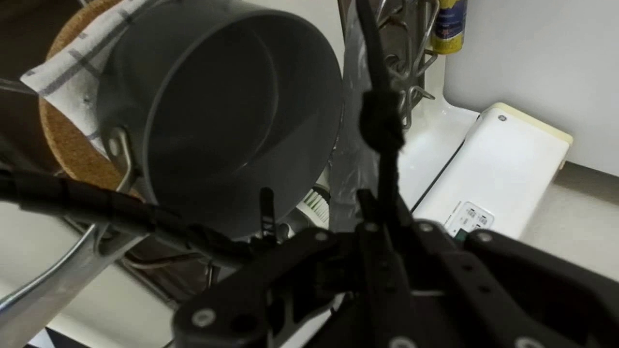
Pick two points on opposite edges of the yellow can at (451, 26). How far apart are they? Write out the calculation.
Physical size ~ 5.3 cm
Endpoints: (434, 25), (464, 28)
Size in pixels = sqrt((464 - 434)**2 + (28 - 25)**2) = 30 px
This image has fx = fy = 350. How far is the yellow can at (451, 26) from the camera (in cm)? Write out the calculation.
Depth = focal length * physical size / size in pixels = 350 * 5.3 / 30 = 61.8 cm
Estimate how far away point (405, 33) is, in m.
0.580
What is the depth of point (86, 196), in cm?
12.5
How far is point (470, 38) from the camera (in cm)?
68.7
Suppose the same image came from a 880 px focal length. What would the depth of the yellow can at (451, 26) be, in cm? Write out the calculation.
Depth = focal length * physical size / size in pixels = 880 * 5.3 / 30 = 155.5 cm
